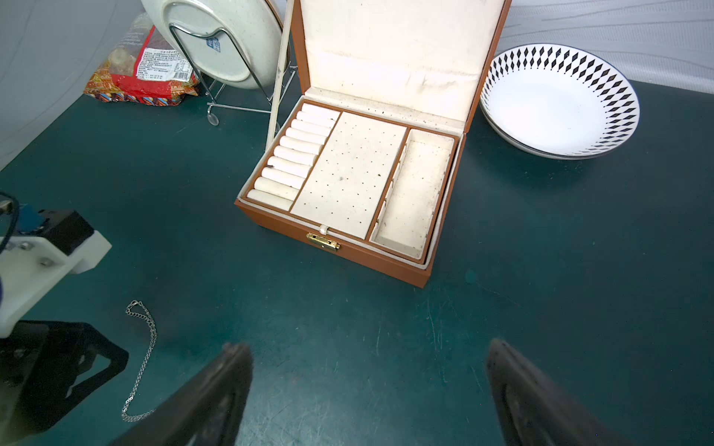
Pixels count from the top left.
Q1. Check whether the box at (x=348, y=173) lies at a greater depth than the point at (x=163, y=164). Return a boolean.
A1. false

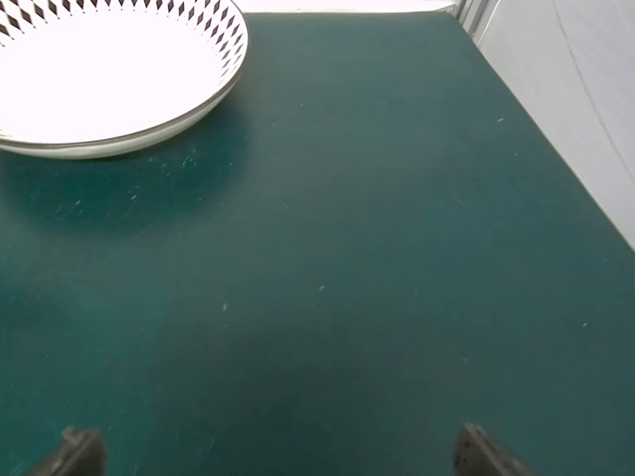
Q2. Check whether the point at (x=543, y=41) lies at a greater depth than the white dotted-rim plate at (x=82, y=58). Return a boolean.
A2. true

